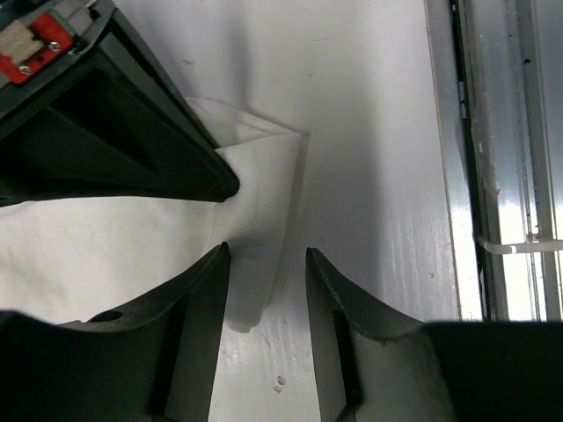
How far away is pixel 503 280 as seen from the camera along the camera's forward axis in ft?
0.442

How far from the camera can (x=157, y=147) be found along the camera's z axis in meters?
0.127

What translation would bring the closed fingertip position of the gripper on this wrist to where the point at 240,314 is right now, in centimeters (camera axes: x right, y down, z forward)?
(-1.4, 3.2, 1.9)

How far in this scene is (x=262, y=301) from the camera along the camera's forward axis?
0.542ft

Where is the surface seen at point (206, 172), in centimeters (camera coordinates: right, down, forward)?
(-3.1, -1.7, 14.4)

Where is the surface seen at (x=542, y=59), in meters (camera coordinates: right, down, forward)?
(0.096, -0.056, 0.125)

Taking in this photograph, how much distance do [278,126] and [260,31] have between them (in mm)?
45

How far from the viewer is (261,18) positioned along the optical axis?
158 mm

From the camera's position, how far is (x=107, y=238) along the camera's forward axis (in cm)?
19.3

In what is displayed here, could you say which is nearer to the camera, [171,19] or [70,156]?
[70,156]

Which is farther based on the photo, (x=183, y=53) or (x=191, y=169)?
(x=183, y=53)

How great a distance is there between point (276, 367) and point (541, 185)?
138 mm

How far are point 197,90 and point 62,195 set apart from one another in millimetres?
80

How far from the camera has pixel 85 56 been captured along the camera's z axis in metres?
0.090

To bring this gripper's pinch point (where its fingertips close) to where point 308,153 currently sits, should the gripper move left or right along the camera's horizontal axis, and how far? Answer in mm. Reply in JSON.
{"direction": "right", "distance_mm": 19}

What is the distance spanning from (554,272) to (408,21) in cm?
11.3

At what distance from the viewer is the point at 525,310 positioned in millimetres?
132

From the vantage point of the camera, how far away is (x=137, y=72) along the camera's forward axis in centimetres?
11.0

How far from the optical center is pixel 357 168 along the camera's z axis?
149 millimetres

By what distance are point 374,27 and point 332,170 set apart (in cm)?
6.2

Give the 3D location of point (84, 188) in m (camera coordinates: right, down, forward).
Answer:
(-0.074, -0.009, 0.130)

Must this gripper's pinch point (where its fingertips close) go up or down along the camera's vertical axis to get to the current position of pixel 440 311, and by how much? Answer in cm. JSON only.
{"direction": "down", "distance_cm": 2.4}

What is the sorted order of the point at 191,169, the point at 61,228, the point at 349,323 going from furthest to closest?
the point at 61,228 > the point at 191,169 > the point at 349,323

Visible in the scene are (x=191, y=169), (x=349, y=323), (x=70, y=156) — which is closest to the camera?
(x=349, y=323)

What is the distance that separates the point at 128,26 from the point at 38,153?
0.056 metres

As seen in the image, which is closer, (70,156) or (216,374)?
(70,156)

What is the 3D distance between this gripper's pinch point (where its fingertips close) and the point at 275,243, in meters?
0.012
